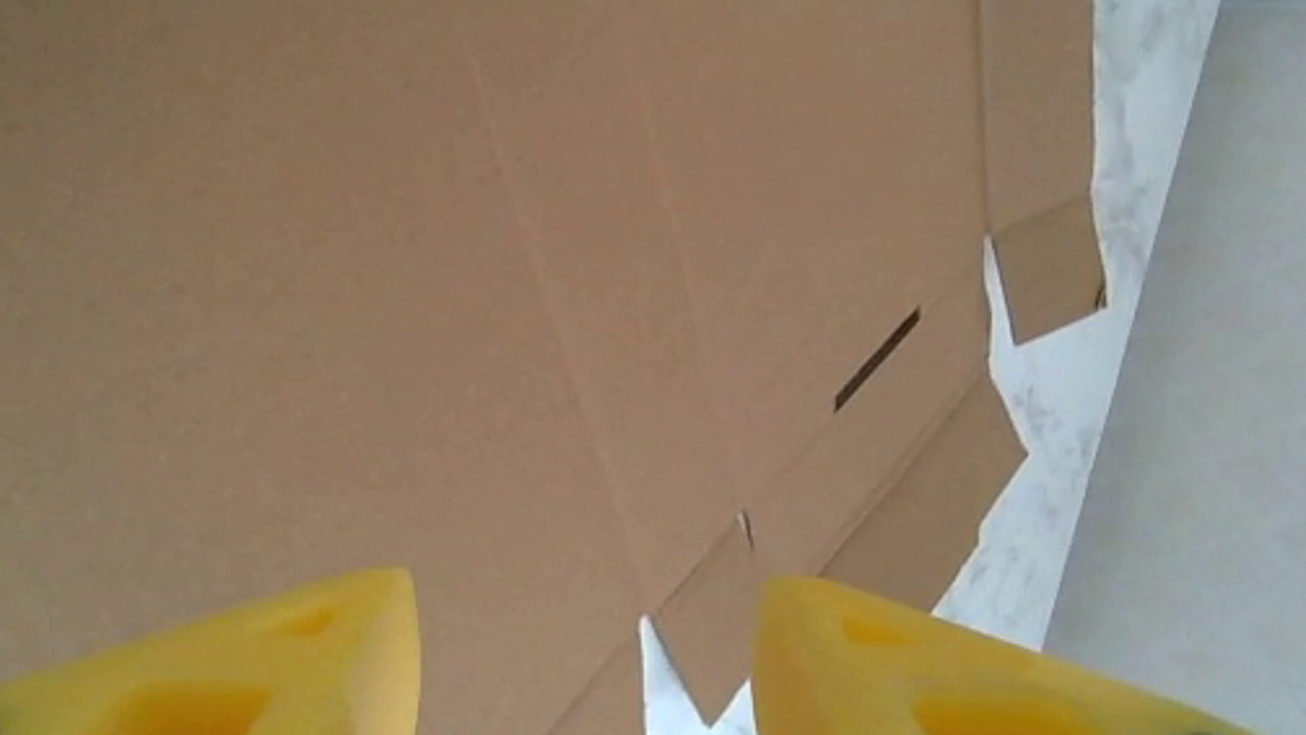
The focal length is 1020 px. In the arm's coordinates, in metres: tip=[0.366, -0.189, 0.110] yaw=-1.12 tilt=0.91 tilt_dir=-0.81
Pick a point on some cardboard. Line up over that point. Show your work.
Cardboard: at (276, 81)
Going straight down, the gripper lands at: (103, 386)
Offset right in the image: about 0.034 m
Offset up in the image: about 0.045 m
Image right, in the arm's axes = (cos(yaw), sin(yaw)) = (cos(-1.12), sin(-1.12)) = (0.436, -0.900)
Image up, in the arm's axes = (-sin(yaw), cos(yaw)) = (0.900, 0.436)
Move = offset right * image right + offset up * image up = 0.034 * (0.436, -0.900) + 0.045 * (0.900, 0.436) = (0.055, -0.011) m
Goal = tip + move = (0.366, -0.189) + (0.055, -0.011) = (0.421, -0.200) m
Length of the move = sqrt(0.055^2 + (-0.011)^2) = 0.056 m
Lined up before the move (within 0.02 m)? 0.056 >= 0.02, so no
